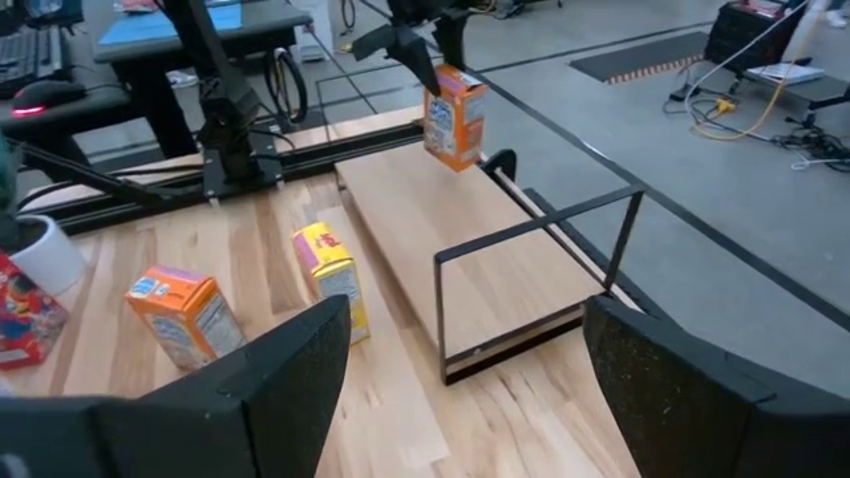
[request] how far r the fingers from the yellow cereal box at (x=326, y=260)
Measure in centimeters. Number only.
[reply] 31.7
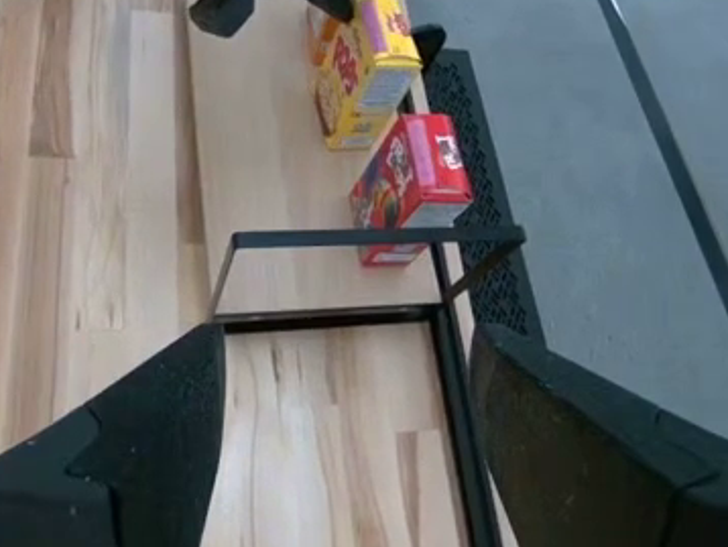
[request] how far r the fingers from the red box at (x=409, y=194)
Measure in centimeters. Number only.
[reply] 38.4
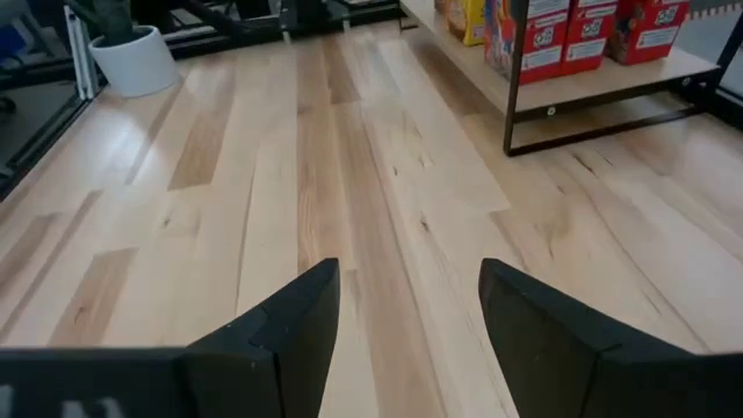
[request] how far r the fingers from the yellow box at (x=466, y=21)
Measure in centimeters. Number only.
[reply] 39.8
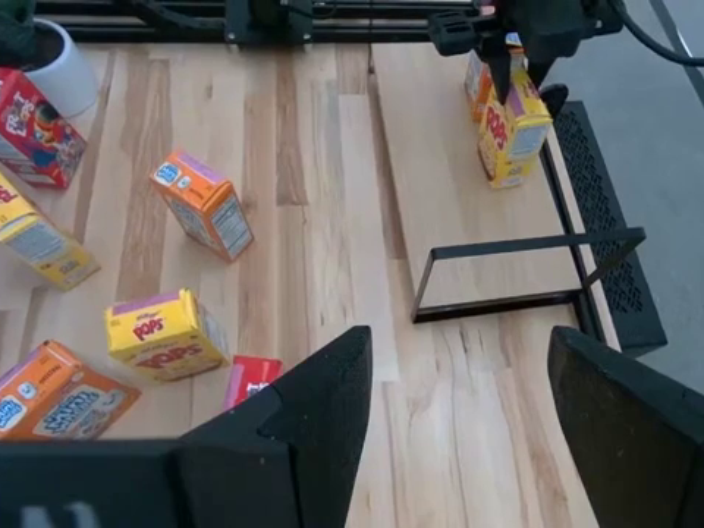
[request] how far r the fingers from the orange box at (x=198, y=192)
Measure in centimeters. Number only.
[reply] 42.7
